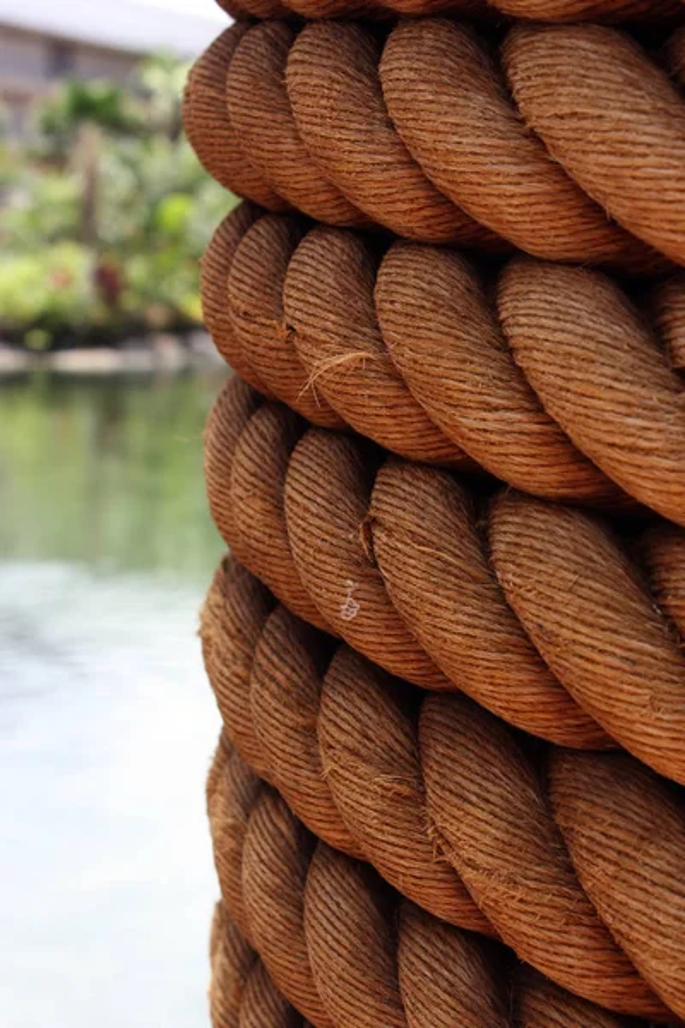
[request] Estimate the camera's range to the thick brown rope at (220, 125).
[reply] Along the camera's viewing axis, the thick brown rope at (220, 125) is 76.0 cm out.
